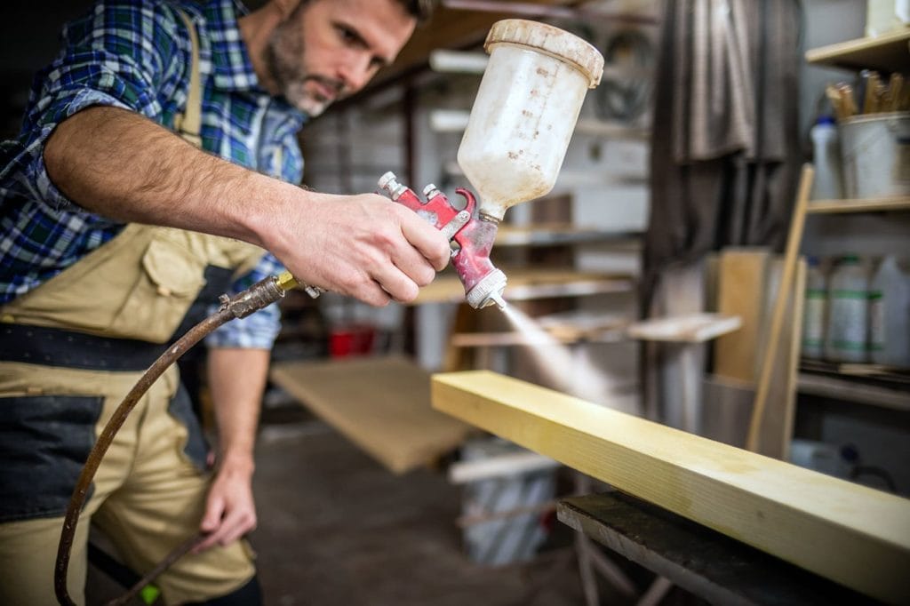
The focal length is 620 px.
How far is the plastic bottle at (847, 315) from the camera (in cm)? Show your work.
Endpoints: (849, 256), (845, 362)
Real span ≈ 38.3 cm
Span in pixels = sqrt((849 - 845)^2 + (362 - 256)^2) = 106 px
Depth = focal length * real span / span in pixels = 620 * 38.3 / 106 = 224.0 cm
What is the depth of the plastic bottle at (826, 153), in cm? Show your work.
Endpoints: (824, 116), (827, 200)
Real span ≈ 31.3 cm
Span in pixels = sqrt((827 - 824)^2 + (200 - 116)^2) = 84 px
Depth = focal length * real span / span in pixels = 620 * 31.3 / 84 = 231.0 cm
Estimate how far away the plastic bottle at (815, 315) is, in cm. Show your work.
Endpoints: (817, 261), (812, 358)
Real span ≈ 36.6 cm
Span in pixels = sqrt((817 - 812)^2 + (358 - 261)^2) = 97 px
Depth = focal length * real span / span in pixels = 620 * 36.6 / 97 = 233.9 cm
